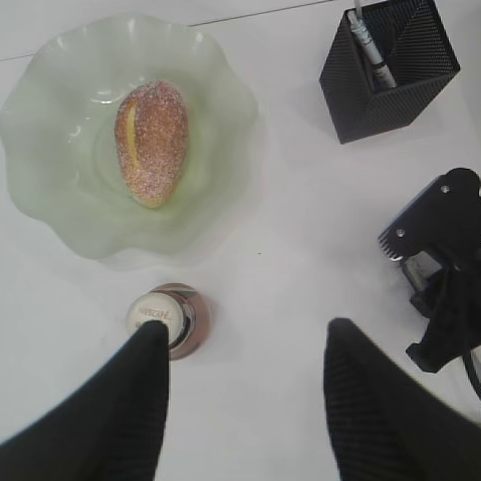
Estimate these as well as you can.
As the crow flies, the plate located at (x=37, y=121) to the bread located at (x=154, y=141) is 5 inches.
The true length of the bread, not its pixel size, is 4 inches.
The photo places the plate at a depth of 17 inches.
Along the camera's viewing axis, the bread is 16 inches out.
